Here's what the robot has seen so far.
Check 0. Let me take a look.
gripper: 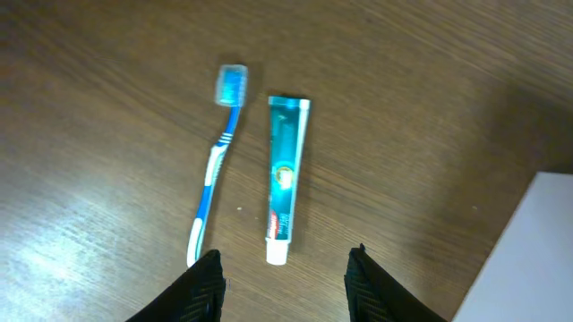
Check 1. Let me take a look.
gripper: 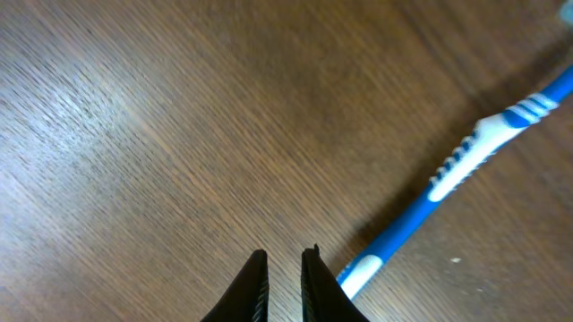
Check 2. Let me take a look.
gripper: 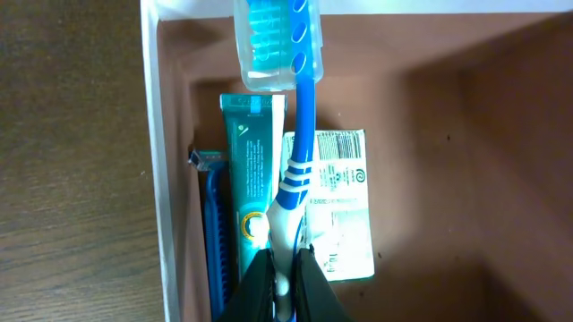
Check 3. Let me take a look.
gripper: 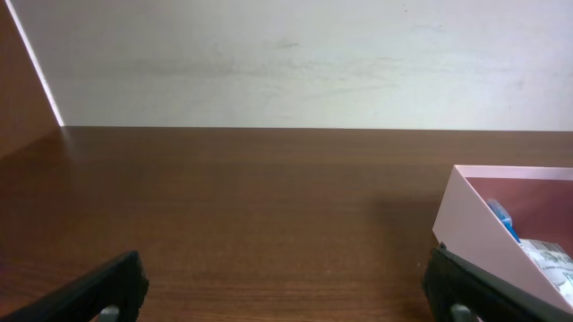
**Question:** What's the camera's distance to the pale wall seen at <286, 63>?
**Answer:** Roughly 56.5 centimeters

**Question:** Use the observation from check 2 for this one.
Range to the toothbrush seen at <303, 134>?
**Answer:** Roughly 8.3 centimeters

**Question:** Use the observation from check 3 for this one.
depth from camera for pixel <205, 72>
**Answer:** Roughly 58.5 centimeters

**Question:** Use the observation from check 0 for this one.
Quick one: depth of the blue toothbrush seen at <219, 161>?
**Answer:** Roughly 26.3 centimeters

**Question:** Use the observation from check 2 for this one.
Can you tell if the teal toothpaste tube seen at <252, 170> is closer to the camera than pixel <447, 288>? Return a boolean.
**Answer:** True

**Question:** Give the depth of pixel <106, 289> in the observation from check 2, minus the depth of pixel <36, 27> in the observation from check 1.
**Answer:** 4.3 centimeters

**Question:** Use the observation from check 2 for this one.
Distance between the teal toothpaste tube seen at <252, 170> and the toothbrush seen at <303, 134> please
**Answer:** Roughly 7.9 centimeters

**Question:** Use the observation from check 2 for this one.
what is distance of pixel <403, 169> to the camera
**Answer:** Roughly 20.2 centimeters

